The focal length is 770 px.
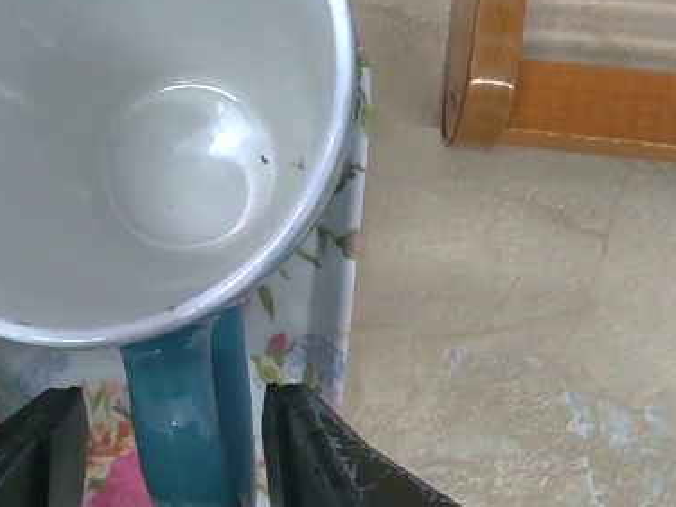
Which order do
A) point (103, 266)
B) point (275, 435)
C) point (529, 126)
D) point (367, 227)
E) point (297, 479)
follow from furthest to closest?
point (367, 227)
point (529, 126)
point (103, 266)
point (275, 435)
point (297, 479)

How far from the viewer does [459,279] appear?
0.218 metres

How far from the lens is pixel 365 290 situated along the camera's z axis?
0.711 ft

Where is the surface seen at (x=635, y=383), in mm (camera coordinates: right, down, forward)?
(78, 35, 218)

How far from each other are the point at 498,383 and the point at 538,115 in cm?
7.2

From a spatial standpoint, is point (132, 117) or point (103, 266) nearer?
point (103, 266)

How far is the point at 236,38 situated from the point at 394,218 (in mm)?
71

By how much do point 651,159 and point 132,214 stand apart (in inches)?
5.17

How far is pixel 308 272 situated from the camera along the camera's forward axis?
21.3cm

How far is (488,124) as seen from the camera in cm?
18.6

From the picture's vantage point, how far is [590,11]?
21.9 cm

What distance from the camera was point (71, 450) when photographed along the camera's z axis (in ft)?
0.416

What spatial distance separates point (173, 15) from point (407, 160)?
7.9cm

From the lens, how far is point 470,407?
216 mm

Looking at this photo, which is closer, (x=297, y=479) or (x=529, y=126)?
(x=297, y=479)

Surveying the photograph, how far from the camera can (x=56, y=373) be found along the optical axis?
210mm

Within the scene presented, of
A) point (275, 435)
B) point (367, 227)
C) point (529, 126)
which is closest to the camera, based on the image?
point (275, 435)

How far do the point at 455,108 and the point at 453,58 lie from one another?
0.063 feet

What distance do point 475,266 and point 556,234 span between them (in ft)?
0.075

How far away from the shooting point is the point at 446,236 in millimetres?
218

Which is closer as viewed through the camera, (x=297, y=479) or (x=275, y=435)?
(x=297, y=479)

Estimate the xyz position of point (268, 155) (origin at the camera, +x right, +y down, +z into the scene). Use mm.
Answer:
(-19, -25, 201)

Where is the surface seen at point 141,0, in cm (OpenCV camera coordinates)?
(-4.2, -5.4, 16.0)
